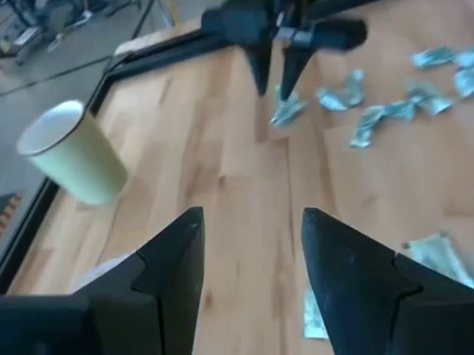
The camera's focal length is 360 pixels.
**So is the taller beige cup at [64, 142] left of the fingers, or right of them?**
left

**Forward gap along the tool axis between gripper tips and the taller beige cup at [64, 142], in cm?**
29.5

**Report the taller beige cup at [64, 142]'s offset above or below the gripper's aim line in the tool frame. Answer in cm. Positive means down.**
6.5

